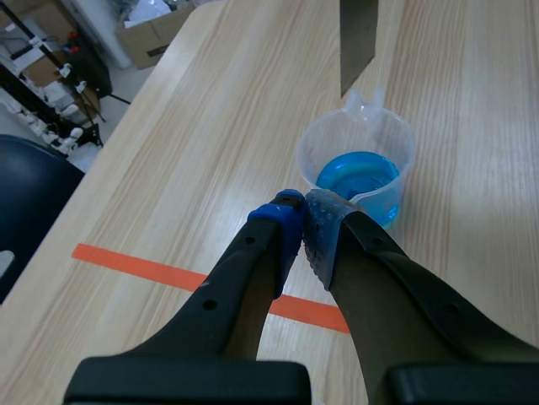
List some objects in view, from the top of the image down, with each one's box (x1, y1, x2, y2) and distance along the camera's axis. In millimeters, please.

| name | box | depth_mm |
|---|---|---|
| gray metal blade | [340, 0, 378, 96] | 171 |
| black tripod stand | [0, 2, 131, 146] | 1583 |
| cardboard box | [117, 3, 195, 69] | 2006 |
| cardboard box | [24, 51, 67, 87] | 1777 |
| cardboard box | [76, 87, 100, 123] | 1863 |
| clear plastic measuring cup | [296, 89, 415, 227] | 318 |
| dark blue chair | [0, 135, 84, 303] | 533 |
| orange tape strip | [72, 244, 350, 333] | 295 |

